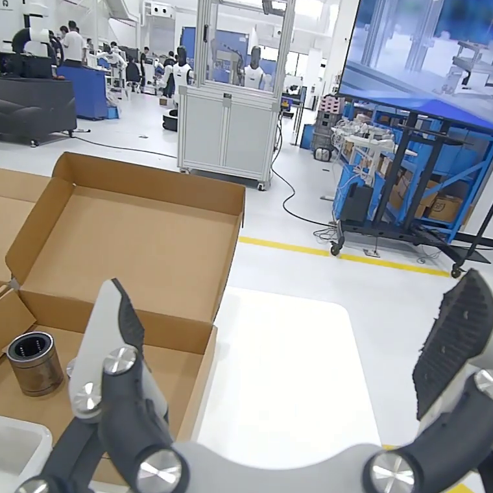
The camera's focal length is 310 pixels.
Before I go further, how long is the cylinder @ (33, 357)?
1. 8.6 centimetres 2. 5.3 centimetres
1. 8.6 centimetres
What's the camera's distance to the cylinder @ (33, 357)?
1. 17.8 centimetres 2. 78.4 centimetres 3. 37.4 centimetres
3. 37.4 centimetres
